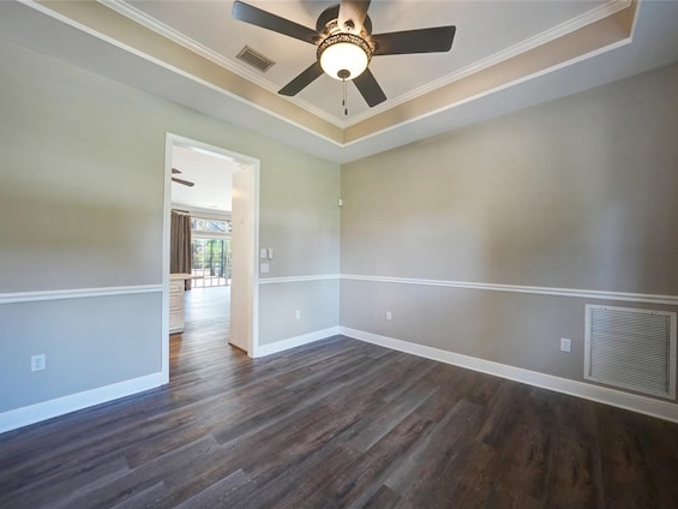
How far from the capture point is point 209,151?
3.05 metres

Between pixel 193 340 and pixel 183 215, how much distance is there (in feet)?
21.7

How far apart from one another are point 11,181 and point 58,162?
1.03ft

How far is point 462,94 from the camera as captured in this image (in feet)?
8.85

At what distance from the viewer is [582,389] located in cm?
251

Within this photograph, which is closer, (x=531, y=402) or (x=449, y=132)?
(x=531, y=402)

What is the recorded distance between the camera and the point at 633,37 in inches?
75.3

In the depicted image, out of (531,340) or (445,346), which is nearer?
(531,340)

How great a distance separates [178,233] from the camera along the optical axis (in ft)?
30.4

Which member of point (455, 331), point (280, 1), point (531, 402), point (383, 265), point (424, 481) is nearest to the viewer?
point (424, 481)

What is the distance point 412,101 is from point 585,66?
1.47 metres

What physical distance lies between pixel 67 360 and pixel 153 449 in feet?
3.72

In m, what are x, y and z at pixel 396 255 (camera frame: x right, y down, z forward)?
(0.82, 0.01, 3.85)

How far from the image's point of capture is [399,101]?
10.3 feet

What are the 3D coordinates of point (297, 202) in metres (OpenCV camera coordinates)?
(-0.61, -0.76, 3.94)

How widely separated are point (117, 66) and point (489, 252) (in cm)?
392

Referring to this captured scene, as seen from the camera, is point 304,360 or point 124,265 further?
point 304,360

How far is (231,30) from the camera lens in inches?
87.1

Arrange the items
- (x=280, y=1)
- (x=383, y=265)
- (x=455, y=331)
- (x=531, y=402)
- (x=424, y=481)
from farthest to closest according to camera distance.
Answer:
(x=383, y=265) → (x=455, y=331) → (x=531, y=402) → (x=280, y=1) → (x=424, y=481)

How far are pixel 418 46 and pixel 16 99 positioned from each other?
9.69 ft

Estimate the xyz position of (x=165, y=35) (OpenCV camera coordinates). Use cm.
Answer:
(-143, -180, 222)

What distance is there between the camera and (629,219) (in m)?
2.34

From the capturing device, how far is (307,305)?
13.3 ft
